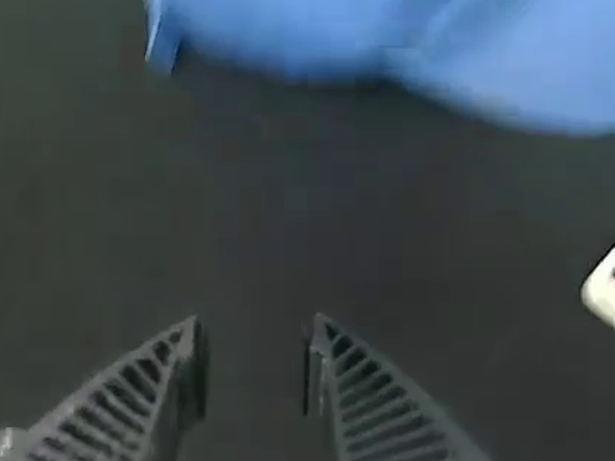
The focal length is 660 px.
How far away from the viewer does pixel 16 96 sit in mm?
265

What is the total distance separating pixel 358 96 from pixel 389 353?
3.97 inches

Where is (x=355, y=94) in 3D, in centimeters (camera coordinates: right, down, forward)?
(1.9, -5.3, 26.0)

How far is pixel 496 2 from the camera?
0.247 meters

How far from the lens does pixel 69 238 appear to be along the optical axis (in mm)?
237

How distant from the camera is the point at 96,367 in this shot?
0.218 m

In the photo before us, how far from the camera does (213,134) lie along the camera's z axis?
0.254 metres

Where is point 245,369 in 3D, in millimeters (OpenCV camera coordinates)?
(-20, 46, 217)

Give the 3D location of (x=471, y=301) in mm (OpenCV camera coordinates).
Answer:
(54, 24, 226)

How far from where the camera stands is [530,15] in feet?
0.843

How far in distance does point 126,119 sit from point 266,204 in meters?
0.068

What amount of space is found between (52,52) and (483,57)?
17.5 cm

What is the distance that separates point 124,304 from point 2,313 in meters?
0.043

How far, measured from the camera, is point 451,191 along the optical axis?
0.242m

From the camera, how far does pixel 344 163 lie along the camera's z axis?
0.248 metres

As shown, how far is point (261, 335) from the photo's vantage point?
0.728 feet

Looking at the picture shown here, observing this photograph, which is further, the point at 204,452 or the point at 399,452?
the point at 204,452

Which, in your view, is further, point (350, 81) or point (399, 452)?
point (350, 81)

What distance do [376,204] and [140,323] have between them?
0.306 ft

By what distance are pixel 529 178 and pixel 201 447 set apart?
146mm

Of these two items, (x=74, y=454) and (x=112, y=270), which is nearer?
(x=74, y=454)
